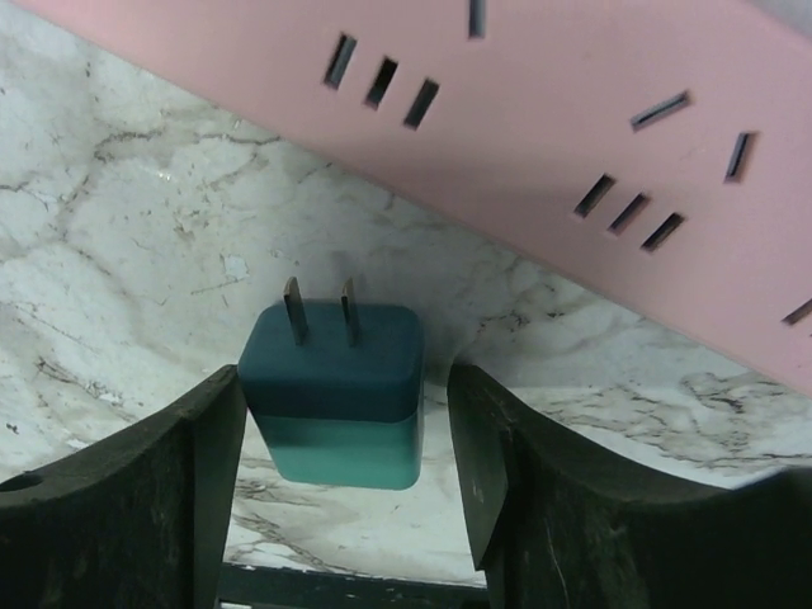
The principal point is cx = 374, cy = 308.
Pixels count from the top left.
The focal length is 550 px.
Report x, y, z in inches for the pink power strip, relative to the camera, with axes x right, y up, z backward. Answer: 1.4, 0.9, -3.0
Please state where the teal plug is relative to the camera as three numbers (x, y, z) in inches, using axes x right, y up, z backward. Answer: -0.4, -0.5, -4.9
